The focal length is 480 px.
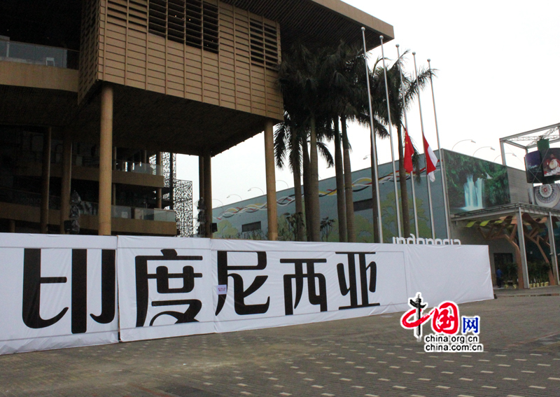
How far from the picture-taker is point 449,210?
33.5 m

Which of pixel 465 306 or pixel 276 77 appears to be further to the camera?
pixel 276 77

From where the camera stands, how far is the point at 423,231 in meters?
34.9

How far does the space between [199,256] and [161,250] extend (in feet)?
3.52

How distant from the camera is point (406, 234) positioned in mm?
26688

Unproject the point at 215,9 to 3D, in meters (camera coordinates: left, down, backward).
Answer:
(3.01, -8.78, -22.06)

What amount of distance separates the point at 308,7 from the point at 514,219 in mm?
20290

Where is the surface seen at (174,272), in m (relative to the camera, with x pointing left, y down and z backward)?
(2.72, 1.92, -12.28)

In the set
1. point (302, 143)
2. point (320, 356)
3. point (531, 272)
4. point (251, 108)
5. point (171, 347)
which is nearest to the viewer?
point (320, 356)

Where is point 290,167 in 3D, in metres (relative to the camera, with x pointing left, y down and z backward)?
(-0.64, -1.83, -28.17)

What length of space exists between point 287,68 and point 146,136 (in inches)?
337

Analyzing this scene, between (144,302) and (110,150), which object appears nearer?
(144,302)

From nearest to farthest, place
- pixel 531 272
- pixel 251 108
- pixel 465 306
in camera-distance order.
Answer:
1. pixel 465 306
2. pixel 251 108
3. pixel 531 272

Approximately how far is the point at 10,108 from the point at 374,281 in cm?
1749

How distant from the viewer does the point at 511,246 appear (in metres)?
38.4

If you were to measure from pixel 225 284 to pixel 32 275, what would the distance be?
4757mm

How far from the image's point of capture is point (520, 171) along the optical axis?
4222 centimetres

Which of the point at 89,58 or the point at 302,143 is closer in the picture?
the point at 89,58

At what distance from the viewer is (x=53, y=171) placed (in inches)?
1089

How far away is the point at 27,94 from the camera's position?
787 inches

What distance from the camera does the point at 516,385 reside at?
5793 millimetres

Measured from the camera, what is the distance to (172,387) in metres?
6.33

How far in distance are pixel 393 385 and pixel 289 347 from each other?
3.99 m
